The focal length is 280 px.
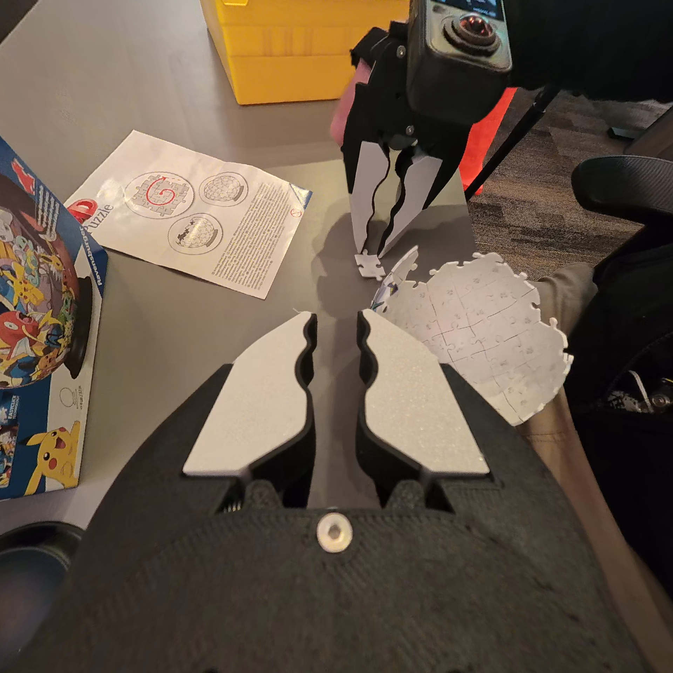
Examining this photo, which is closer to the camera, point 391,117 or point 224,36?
point 391,117

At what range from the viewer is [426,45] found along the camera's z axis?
0.391ft

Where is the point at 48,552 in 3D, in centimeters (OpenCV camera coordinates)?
(-17.1, 12.8, 16.8)

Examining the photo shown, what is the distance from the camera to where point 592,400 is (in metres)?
0.28

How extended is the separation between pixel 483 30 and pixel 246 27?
288 millimetres

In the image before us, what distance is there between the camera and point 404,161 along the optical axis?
24.1 cm

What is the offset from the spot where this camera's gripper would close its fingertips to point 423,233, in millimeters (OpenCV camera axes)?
(100, -108, 181)

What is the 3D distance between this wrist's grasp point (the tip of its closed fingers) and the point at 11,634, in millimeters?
246

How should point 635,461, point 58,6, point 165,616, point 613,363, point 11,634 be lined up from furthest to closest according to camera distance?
point 58,6
point 613,363
point 635,461
point 11,634
point 165,616

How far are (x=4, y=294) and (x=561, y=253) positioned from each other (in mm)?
1782

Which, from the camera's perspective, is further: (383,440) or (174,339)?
(174,339)

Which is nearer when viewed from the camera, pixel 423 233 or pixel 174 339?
pixel 174 339

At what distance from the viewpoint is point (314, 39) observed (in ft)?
1.03

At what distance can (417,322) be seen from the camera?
23.6 cm

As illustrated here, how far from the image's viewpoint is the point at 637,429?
23.9 centimetres

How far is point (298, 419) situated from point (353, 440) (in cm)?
16.9

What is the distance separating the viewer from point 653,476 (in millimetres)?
227

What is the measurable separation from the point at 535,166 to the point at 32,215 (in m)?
2.12

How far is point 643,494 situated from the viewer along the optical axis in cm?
23.2

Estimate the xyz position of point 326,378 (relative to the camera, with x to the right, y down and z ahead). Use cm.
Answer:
(-0.9, 3.6, 24.5)

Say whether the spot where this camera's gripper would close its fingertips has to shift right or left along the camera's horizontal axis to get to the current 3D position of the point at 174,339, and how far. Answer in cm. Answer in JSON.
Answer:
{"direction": "left", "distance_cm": 13.7}

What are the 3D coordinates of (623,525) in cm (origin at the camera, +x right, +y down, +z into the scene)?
(24.7, 16.3, 24.3)

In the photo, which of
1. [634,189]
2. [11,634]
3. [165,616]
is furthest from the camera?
[634,189]

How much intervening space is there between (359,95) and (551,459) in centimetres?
34.4

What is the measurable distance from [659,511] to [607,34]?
1.222ft

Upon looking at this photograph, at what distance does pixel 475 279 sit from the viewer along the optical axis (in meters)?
0.21

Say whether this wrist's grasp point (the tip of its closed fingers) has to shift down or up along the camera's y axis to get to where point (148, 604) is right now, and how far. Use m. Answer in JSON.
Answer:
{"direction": "down", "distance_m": 0.049}
